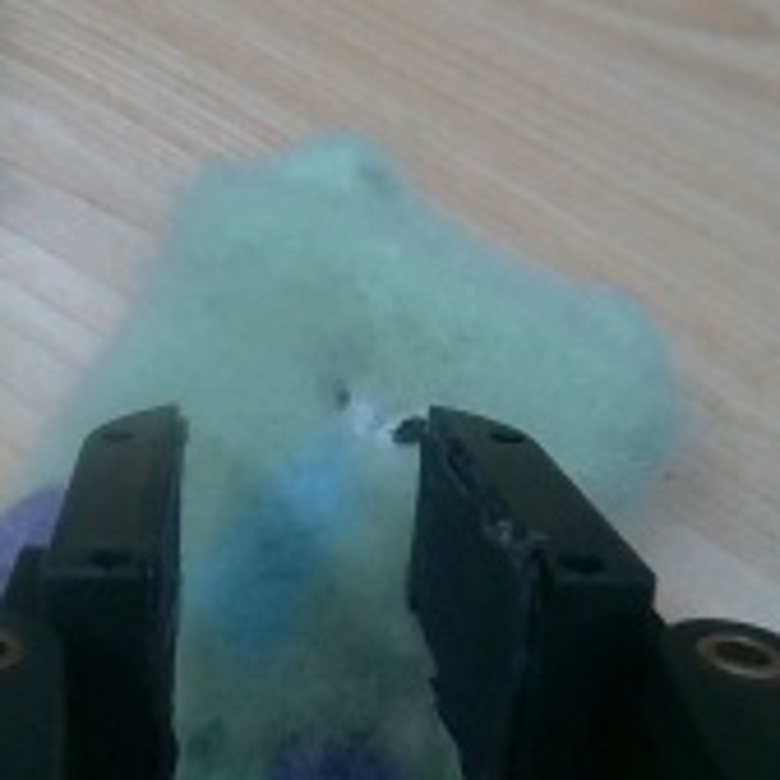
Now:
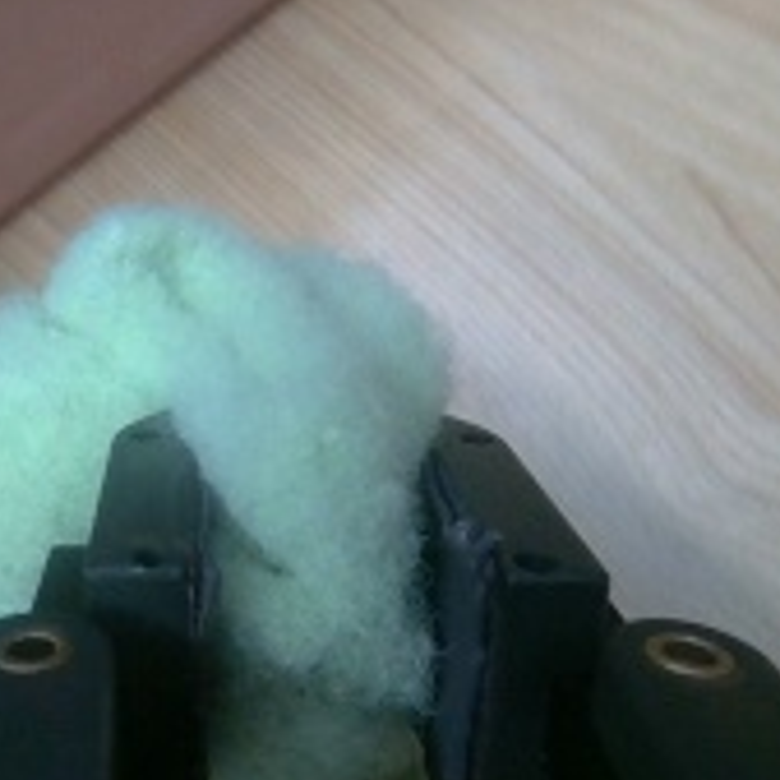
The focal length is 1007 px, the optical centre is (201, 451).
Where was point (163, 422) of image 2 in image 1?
moved
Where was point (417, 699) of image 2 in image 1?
moved
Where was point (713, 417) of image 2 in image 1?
out of view
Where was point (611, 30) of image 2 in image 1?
out of view
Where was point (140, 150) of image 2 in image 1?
out of view
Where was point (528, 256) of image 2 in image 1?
out of view
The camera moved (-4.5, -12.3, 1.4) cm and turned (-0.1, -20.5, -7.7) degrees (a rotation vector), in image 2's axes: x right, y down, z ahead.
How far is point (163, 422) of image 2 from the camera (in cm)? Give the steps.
Match in image 1: it moved, so can't triangulate
Estimated depth ~ 9.1 cm
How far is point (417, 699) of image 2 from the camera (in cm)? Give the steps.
Match in image 1: it moved, so can't triangulate
Estimated depth ~ 8.7 cm
